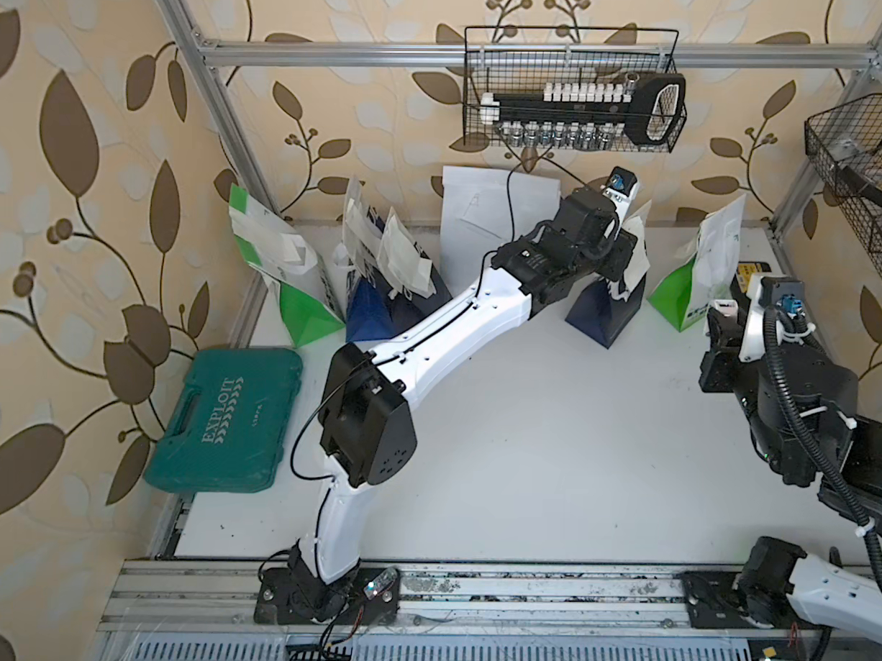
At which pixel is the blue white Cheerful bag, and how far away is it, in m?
(362, 223), 0.947 m
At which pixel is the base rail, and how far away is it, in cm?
(449, 616), 74.0 cm
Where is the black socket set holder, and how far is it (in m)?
(644, 107), 0.848 m
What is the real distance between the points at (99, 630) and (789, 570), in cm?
92.3
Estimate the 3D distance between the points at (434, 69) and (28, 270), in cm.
67.3
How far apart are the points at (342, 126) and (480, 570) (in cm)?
84.7
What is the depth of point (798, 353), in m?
0.449
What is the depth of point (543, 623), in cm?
74.1
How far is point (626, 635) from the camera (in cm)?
72.8
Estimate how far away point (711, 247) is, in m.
0.929
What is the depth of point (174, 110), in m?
0.912
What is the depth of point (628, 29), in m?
0.919
